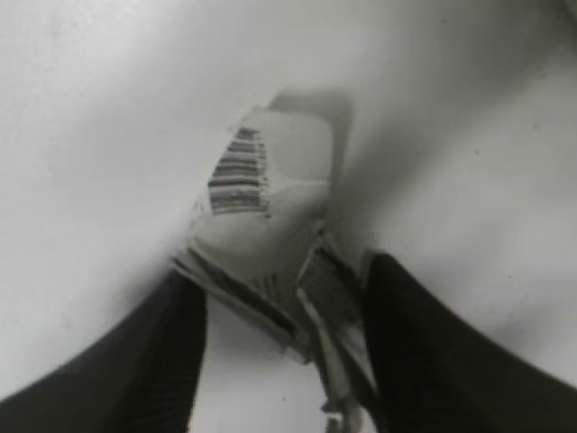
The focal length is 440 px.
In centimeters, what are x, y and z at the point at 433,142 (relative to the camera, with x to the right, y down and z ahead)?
(3.4, -1.4, 10.6)

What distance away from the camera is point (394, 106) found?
102 millimetres

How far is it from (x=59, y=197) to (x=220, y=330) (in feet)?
0.17

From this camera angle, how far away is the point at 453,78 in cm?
10.0

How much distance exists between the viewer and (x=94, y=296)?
0.12 meters

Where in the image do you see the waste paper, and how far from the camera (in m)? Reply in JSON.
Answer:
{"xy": [261, 198], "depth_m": 0.104}

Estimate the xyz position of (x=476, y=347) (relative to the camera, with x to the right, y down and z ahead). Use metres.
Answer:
(0.032, 0.026, 0.077)

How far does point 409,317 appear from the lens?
88 mm

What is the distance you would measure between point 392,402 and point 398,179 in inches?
2.01

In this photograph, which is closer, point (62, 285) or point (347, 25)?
point (347, 25)

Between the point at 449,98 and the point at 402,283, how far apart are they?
43 millimetres

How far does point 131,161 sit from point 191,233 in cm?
2.2

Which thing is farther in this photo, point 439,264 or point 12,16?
point 439,264

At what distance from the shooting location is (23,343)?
12.4cm

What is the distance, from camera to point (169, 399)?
88mm

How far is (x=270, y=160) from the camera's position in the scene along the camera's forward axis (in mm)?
101

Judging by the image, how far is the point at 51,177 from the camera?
0.10 meters

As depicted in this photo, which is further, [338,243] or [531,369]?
[338,243]
